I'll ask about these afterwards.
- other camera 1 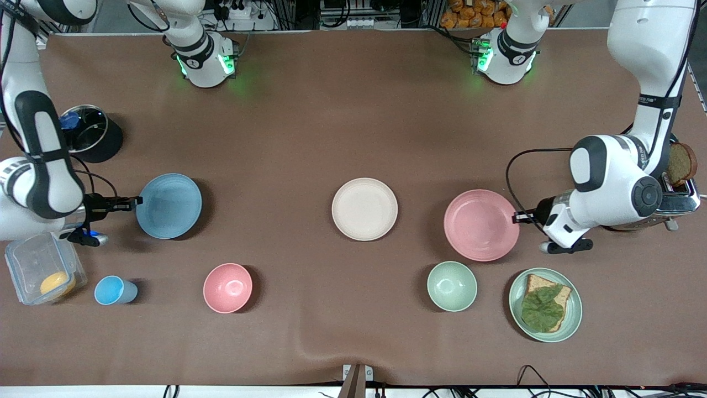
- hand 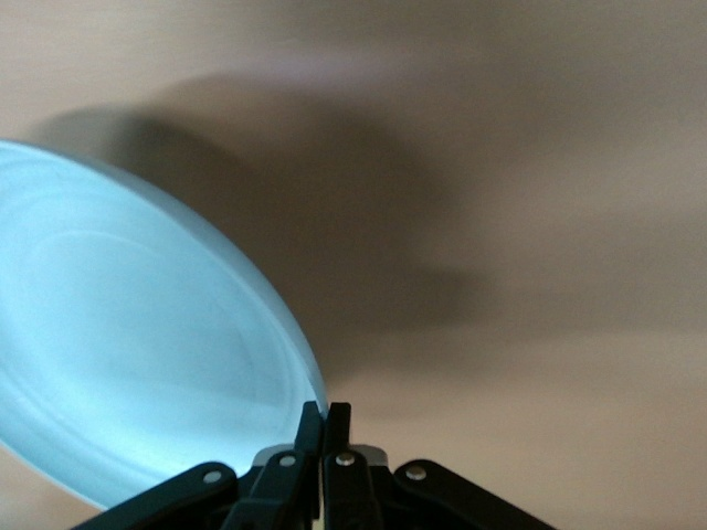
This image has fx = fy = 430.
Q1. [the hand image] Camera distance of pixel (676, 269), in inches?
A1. 6.1 inches

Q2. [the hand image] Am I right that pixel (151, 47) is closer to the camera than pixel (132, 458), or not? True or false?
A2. true

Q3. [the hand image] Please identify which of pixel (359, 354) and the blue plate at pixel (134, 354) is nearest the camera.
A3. the blue plate at pixel (134, 354)

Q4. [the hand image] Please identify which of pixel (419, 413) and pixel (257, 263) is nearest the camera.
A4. pixel (257, 263)

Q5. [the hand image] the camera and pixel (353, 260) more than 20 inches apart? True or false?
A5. false

